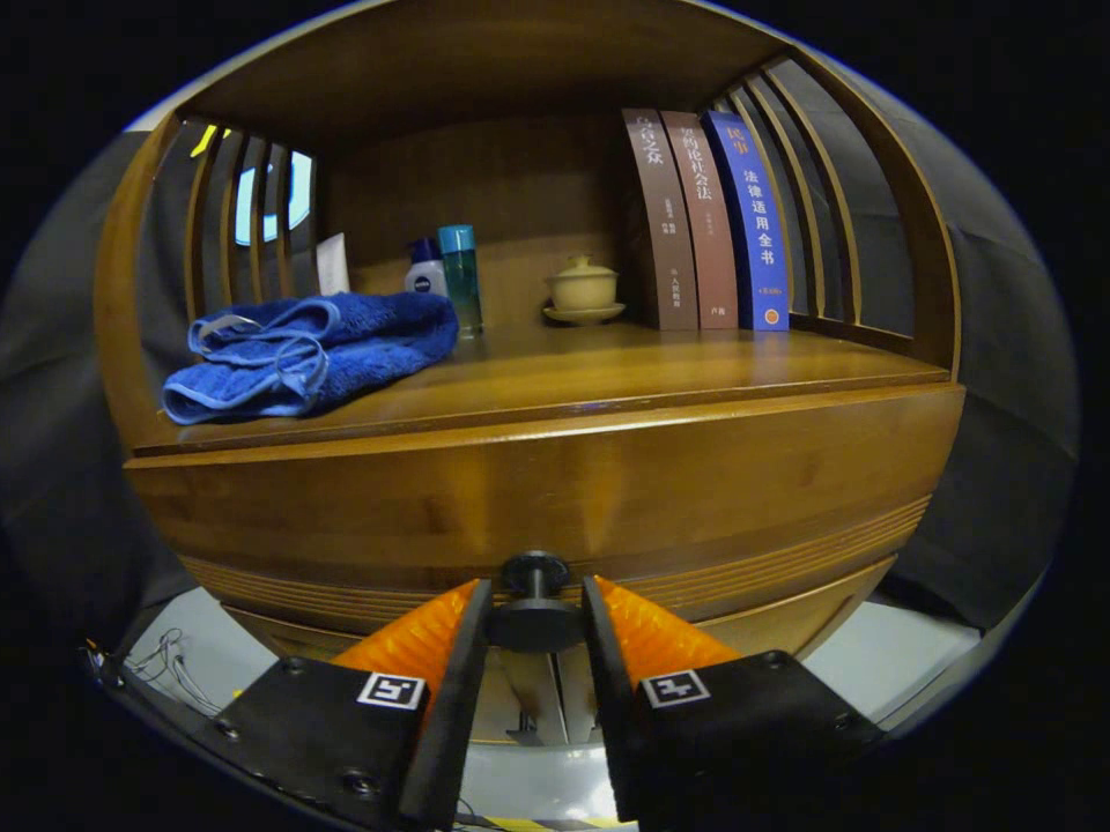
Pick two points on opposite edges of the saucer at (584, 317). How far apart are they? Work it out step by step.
Physical size ≈ 7.6 cm
Opposite edges: (548, 316), (621, 312)
Size in pixels = √((621 − 548)² + (316 − 312)²) = 73 px
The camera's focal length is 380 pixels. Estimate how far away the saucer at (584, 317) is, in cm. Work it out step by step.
Distance from the camera = focal length × physical size / size in pixels = 380 × 7.6 / 73 = 39.6 cm
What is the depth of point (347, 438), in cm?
13.8
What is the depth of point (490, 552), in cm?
13.7
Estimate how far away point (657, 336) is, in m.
0.269
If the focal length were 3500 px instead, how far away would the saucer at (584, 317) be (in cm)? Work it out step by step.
Distance from the camera = focal length × physical size / size in pixels = 3500 × 7.6 / 73 = 364.4 cm
